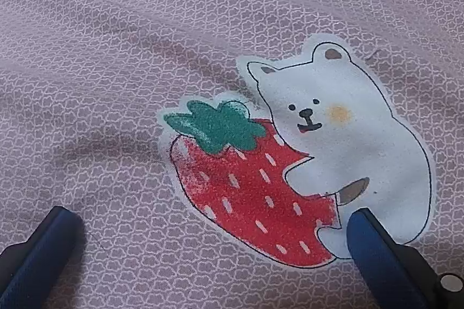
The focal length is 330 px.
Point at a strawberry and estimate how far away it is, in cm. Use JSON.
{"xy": [230, 158], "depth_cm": 10.0}
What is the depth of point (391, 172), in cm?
9.4
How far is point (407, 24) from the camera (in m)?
0.124
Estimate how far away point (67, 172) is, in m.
0.097
